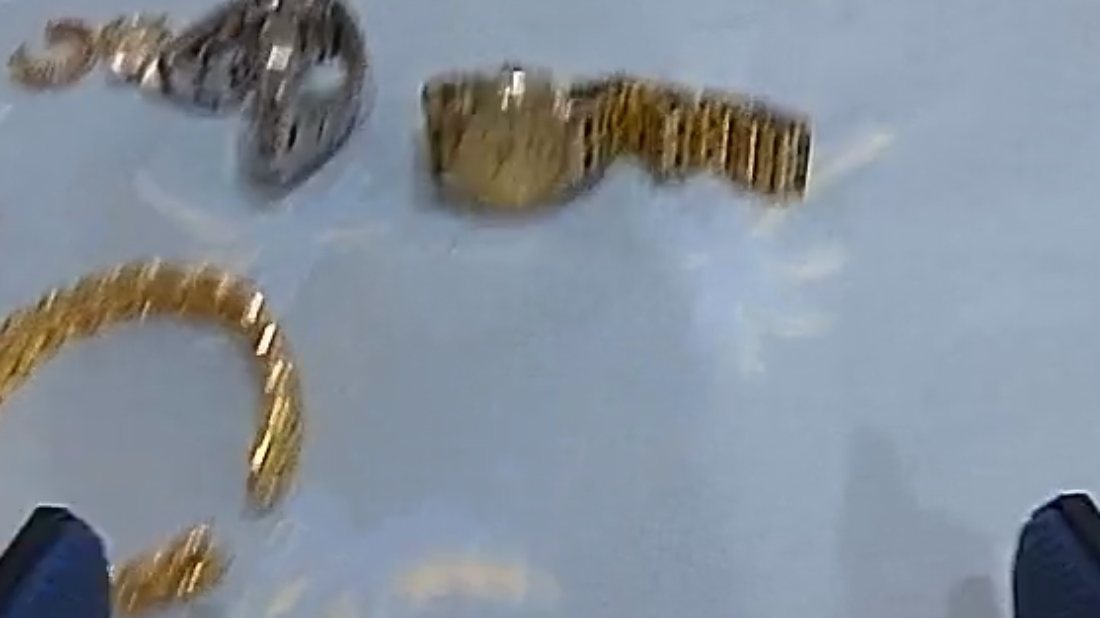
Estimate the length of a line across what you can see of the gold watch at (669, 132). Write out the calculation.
Actual span ≈ 6.1 cm
Endpoints: (424, 145), (809, 126)
Apparent span = √((809 − 424)² + (145 − 126)²) = 385 px
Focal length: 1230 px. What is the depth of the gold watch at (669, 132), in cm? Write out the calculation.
Depth = focal length × actual span / apparent span = 1230 × 6.1 / 385 = 19.5 cm
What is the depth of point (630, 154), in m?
0.20
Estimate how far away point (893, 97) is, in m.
0.21
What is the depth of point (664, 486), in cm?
15.8
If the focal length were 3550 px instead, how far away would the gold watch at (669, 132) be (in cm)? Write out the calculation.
Depth = focal length × actual span / apparent span = 3550 × 6.1 / 385 = 56.2 cm
